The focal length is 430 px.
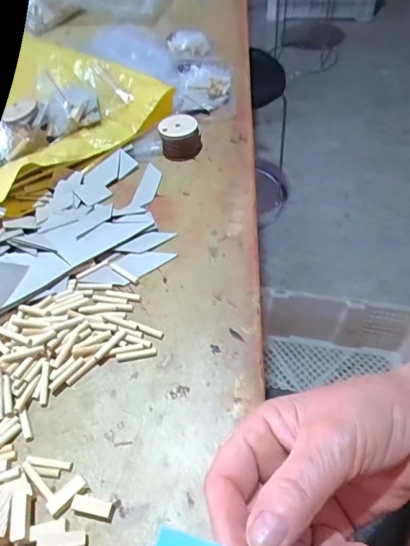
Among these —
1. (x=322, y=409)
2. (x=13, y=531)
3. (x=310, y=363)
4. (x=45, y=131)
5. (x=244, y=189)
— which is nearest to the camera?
(x=322, y=409)

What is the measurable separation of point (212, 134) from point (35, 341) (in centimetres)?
30.9

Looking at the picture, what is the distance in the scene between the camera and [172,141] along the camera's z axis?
467 mm

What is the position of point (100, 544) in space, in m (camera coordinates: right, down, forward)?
(-0.061, 0.159, 0.249)

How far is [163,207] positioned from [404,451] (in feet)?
1.004

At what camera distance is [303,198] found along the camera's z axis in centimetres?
151.4

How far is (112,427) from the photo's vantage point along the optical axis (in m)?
0.292

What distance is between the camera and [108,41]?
0.676 m

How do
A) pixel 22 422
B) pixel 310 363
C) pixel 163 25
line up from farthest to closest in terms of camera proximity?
pixel 310 363
pixel 163 25
pixel 22 422

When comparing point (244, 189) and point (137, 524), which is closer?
point (137, 524)

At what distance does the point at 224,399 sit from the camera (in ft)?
0.971

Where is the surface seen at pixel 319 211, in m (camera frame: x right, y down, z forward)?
(0.398, -0.215, 1.483)

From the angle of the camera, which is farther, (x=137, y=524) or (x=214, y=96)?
(x=214, y=96)

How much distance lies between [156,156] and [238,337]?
25.0 cm

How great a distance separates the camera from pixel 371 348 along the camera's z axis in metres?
1.039

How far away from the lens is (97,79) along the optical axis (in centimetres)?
51.7

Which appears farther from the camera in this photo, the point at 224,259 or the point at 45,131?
the point at 45,131

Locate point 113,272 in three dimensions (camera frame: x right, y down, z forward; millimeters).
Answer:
(-80, 0, 374)

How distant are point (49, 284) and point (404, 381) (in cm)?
27.7

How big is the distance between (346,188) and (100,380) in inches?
55.31

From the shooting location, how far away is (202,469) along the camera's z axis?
0.270 m

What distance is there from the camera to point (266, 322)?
1102mm

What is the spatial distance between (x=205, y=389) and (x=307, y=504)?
0.138m
